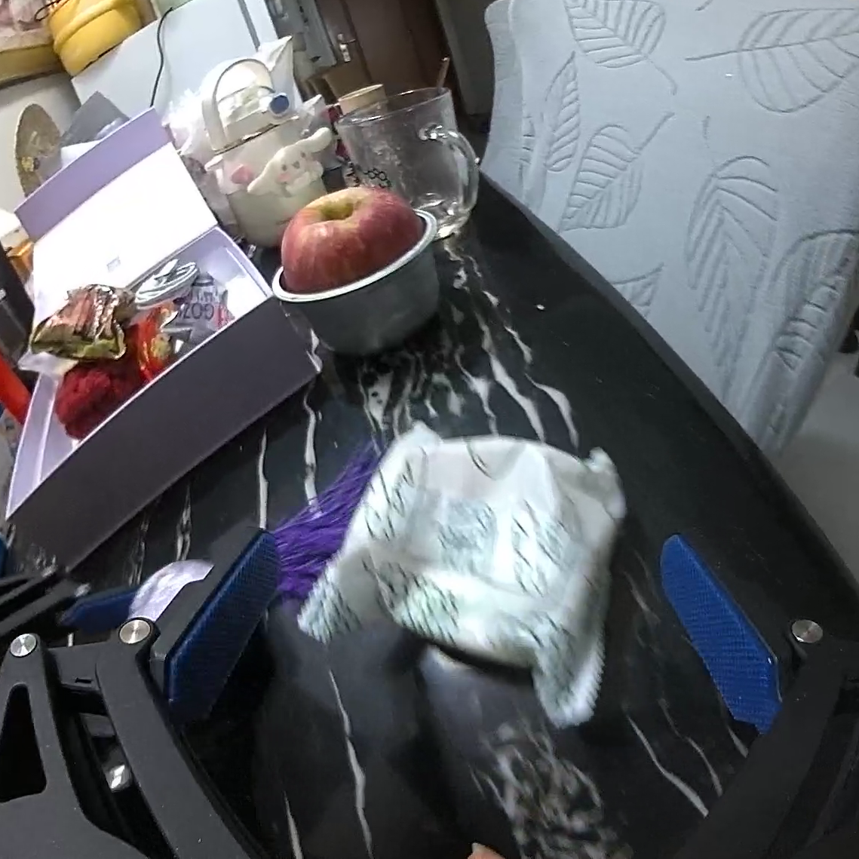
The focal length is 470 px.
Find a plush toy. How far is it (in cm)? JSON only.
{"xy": [285, 181], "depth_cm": 36.1}
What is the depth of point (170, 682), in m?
0.055
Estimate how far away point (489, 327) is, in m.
0.256
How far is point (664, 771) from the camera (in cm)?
9.7
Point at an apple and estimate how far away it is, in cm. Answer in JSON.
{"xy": [349, 241], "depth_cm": 20.7}
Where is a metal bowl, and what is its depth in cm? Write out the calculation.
Pixel: (375, 317)
Endpoints: (303, 320), (437, 269)
Span in the image = sqrt((437 - 303)^2 + (320 - 269)^2) = 143 px
Physical span ≈ 7.6 cm
Depth = focal length * physical span / span in the image = 470 * 7.6 / 143 = 25.0 cm
